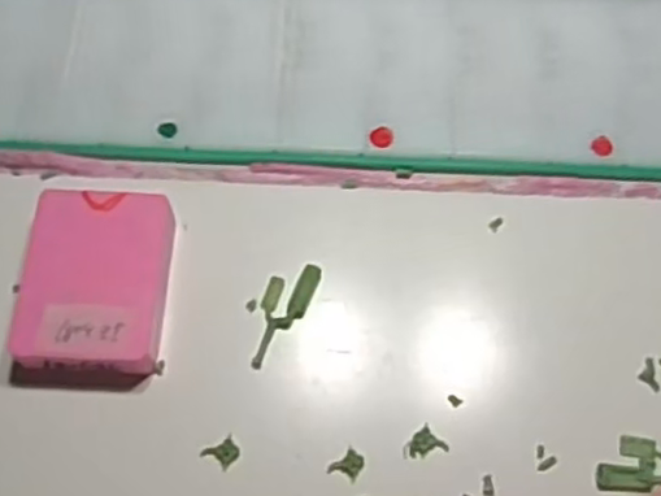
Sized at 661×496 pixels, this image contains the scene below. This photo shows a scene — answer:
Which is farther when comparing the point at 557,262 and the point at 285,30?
the point at 285,30

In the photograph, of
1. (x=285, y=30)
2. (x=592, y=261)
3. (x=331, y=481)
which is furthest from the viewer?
(x=285, y=30)

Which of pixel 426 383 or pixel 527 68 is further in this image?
pixel 527 68

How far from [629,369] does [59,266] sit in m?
0.229

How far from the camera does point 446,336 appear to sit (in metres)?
0.346

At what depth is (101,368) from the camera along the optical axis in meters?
0.329

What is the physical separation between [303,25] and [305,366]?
0.162 meters

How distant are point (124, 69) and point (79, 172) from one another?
5.2cm

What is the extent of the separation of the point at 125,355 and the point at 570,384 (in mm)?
173

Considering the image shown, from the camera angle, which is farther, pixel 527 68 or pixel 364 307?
pixel 527 68

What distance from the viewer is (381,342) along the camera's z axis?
1.126 feet

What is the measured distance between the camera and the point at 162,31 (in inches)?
15.66

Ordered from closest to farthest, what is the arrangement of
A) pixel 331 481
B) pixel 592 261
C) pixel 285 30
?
1. pixel 331 481
2. pixel 592 261
3. pixel 285 30

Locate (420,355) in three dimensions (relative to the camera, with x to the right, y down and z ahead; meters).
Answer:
(0.036, 0.043, 0.342)

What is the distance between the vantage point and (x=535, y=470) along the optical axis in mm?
323

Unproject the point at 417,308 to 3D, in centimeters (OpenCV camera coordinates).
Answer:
(3.6, 2.5, 35.0)

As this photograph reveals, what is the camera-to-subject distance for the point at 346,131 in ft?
1.239

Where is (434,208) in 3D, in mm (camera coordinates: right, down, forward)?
(45, -17, 370)

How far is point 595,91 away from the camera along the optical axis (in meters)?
0.382

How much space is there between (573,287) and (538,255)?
0.064 feet

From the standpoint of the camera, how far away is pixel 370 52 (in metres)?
0.391

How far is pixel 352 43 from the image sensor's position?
393mm

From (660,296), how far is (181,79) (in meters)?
0.227
